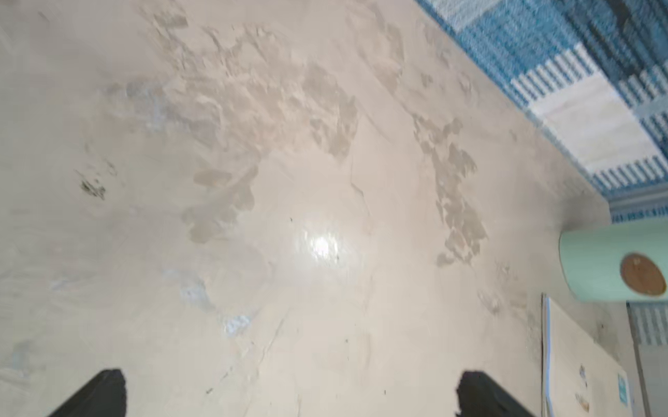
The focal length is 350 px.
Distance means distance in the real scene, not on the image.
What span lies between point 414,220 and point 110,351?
29.0 centimetres

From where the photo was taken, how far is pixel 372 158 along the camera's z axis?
360 millimetres

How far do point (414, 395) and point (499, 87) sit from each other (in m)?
0.520

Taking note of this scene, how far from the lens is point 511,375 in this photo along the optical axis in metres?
0.420

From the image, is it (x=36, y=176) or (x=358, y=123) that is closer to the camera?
(x=36, y=176)

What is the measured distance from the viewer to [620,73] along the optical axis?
1.925 feet

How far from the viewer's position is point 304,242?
281 millimetres

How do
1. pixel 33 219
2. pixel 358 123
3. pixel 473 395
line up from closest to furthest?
pixel 473 395 → pixel 33 219 → pixel 358 123

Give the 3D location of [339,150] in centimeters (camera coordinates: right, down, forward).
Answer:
(0.3, -5.3, 33.2)

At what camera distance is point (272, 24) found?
12.40 inches

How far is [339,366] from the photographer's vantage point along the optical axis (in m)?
0.277

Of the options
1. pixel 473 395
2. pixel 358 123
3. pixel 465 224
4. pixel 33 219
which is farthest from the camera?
pixel 465 224

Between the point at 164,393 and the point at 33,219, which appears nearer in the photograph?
the point at 33,219

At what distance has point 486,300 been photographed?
1.396 ft

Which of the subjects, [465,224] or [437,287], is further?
[465,224]

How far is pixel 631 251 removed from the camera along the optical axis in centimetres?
52.6

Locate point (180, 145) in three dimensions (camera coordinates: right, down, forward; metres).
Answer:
(-0.109, -0.042, 0.233)

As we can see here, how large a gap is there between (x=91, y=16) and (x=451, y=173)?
392mm

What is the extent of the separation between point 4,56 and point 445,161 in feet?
1.381

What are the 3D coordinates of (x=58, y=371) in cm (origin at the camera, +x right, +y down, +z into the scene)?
(-14.0, 7.7, 16.6)

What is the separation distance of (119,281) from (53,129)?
0.092 meters

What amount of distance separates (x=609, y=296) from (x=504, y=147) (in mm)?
246

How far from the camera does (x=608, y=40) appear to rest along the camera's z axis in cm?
54.5
